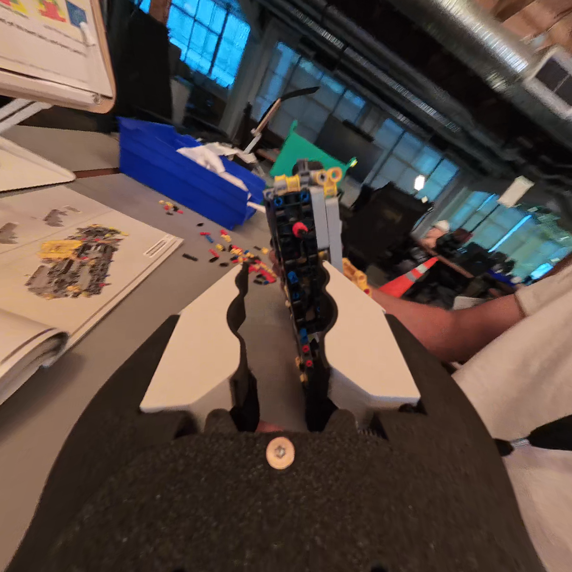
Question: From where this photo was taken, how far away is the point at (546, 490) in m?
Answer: 0.23

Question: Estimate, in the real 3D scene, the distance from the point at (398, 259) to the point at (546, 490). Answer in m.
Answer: 3.97

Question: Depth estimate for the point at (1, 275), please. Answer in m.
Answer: 0.22

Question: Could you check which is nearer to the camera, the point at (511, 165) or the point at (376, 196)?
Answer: point at (376, 196)

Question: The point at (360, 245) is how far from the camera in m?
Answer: 1.32

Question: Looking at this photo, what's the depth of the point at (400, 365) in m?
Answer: 0.07

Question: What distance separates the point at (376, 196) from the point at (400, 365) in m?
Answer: 1.60

